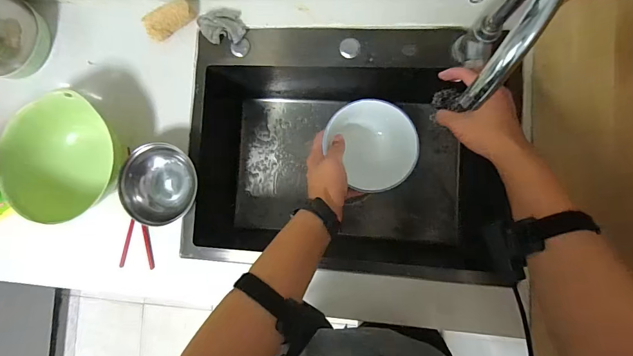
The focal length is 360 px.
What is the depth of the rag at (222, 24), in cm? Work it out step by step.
Endpoints: (198, 26), (246, 26)
True span ≈ 9.2 cm
Span in pixels = 246 − 198 = 48 px
Distance = focal length × true span / span in pixels = 360 × 9.2 / 48 = 69.0 cm
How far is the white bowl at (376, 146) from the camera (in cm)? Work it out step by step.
Endpoints: (321, 146), (419, 146)
True span ≈ 14.4 cm
Span in pixels = 419 − 321 = 98 px
Distance = focal length × true span / span in pixels = 360 × 14.4 / 98 = 52.9 cm
